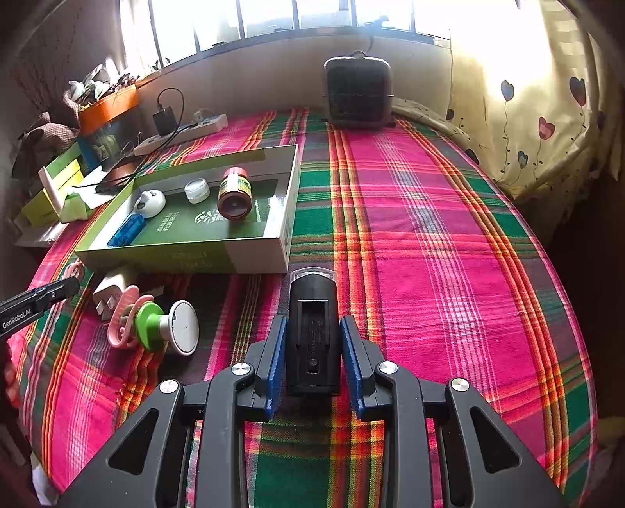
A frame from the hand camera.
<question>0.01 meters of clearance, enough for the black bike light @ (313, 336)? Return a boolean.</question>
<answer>False</answer>
